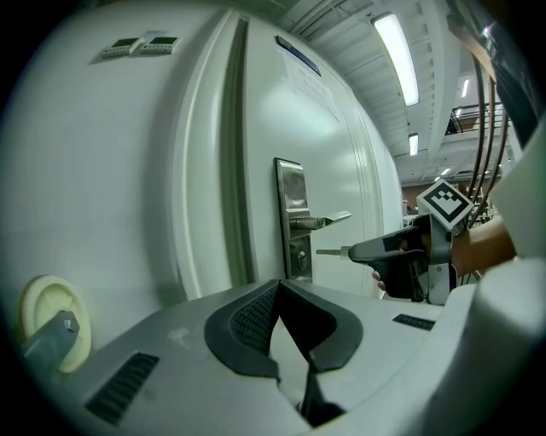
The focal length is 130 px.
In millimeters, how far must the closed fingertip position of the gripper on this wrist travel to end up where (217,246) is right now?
118

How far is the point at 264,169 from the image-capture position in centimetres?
21.0

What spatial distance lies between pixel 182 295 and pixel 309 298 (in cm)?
18.2

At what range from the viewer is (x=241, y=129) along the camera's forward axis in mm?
190

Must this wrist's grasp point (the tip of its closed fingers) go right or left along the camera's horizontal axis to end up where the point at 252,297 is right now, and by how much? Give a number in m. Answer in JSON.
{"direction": "left", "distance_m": 0.023}

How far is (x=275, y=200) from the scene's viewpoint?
22.0 cm

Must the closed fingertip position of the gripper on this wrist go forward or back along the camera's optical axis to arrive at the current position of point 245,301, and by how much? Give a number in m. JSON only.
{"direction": "back", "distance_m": 0.039}

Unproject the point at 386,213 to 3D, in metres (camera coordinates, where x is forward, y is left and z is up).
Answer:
(0.866, -0.901, 0.037)

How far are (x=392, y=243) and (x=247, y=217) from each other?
208 millimetres

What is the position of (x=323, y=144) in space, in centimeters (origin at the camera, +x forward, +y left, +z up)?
(34.4, -14.4, 22.2)

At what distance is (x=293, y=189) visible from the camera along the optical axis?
0.783ft

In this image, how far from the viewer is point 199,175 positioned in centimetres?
16.7

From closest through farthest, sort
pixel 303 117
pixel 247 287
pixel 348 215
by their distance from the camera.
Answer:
pixel 247 287
pixel 348 215
pixel 303 117

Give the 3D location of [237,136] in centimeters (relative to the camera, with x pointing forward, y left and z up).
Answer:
(19.0, 6.4, 13.6)

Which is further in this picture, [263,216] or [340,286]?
[340,286]

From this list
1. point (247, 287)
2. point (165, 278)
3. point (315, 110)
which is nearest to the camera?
point (247, 287)

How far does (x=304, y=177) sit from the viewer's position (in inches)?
10.80

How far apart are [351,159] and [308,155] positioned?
0.329 metres

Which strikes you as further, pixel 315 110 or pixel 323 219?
pixel 315 110

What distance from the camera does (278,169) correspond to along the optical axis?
223 millimetres

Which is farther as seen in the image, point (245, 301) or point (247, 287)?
point (247, 287)

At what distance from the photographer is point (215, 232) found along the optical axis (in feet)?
0.589

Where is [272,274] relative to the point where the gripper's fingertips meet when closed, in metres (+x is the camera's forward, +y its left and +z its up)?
(0.098, 0.013, -0.044)

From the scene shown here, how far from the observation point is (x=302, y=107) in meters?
0.296

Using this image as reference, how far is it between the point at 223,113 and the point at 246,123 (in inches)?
1.94

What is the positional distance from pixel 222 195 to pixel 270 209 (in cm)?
8.1

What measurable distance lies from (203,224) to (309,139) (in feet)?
1.031
